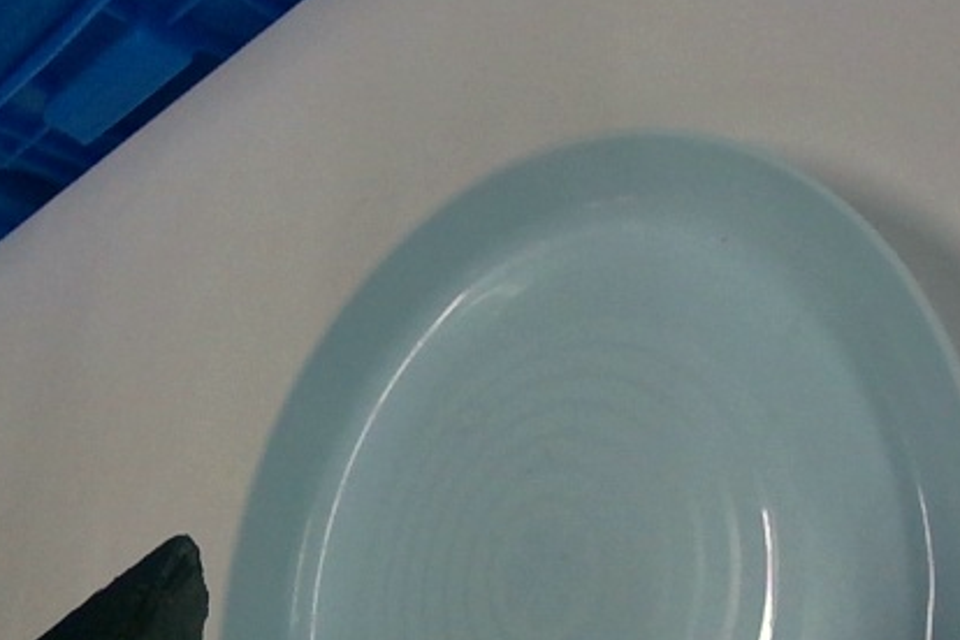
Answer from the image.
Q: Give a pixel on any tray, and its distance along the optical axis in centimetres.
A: (611, 529), 18.8 centimeters
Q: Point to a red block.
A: I can't spot any red block.
